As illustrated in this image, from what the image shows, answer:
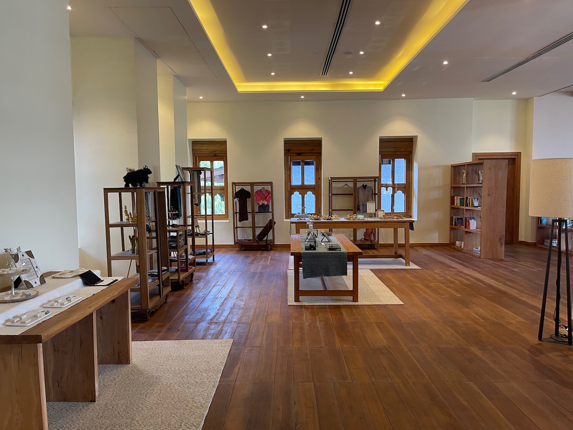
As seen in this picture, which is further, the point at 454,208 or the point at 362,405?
the point at 454,208

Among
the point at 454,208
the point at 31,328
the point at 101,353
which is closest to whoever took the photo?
the point at 31,328

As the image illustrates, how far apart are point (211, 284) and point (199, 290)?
355 mm

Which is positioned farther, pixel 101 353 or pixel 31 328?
pixel 101 353

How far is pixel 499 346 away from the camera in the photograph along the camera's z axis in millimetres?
3199

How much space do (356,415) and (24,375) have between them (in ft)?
6.09

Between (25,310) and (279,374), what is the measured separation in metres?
1.75

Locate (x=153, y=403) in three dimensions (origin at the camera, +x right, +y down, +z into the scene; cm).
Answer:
(-89, 126, 237)

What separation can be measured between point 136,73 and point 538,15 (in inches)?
203

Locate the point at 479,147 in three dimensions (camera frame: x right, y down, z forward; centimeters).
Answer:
(480, -167, 878)

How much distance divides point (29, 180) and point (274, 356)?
2.34 meters

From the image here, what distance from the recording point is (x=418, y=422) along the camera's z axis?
214 cm

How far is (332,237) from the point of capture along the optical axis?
5738 millimetres

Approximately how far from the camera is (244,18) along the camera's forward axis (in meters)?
4.79

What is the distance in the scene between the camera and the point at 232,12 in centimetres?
463

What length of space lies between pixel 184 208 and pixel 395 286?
3435 mm

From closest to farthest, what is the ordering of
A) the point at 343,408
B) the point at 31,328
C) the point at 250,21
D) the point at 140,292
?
the point at 31,328 < the point at 343,408 < the point at 140,292 < the point at 250,21

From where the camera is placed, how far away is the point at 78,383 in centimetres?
242

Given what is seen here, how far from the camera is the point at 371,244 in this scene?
8.55 meters

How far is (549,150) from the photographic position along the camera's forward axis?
8398 mm

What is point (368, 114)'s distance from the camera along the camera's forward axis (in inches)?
341

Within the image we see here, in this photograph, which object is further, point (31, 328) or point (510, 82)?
point (510, 82)

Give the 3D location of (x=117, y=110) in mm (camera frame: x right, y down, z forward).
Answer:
(-2282, -1416, 4785)
